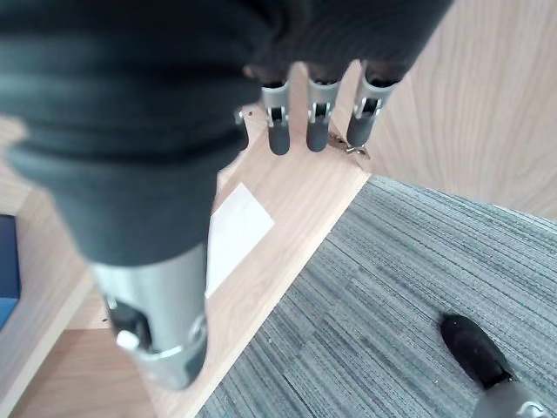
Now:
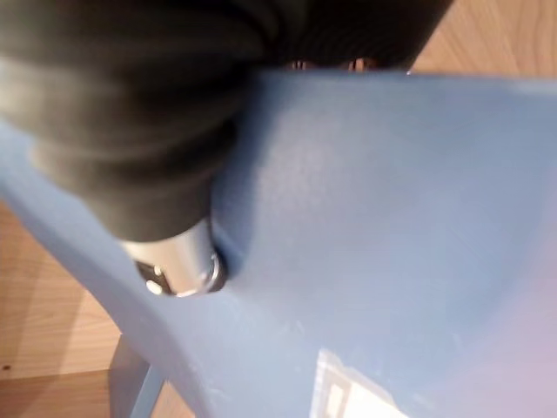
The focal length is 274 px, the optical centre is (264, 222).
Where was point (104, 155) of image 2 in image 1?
moved
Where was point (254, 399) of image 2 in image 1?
out of view
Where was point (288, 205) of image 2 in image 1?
out of view
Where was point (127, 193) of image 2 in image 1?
moved
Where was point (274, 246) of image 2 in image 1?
out of view
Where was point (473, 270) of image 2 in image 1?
out of view
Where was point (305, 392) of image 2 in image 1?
out of view
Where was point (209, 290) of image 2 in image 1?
on the gripper
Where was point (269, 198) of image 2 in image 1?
out of view
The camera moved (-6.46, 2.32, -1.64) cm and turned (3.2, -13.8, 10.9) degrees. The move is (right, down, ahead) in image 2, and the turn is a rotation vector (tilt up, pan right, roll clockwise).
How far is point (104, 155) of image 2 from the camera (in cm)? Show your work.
Same point in image 1: it moved, so can't triangulate
Estimated depth: about 5.5 cm
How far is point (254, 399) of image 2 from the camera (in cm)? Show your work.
Same point in image 1: out of view, so can't triangulate
Estimated depth: about 12.3 cm
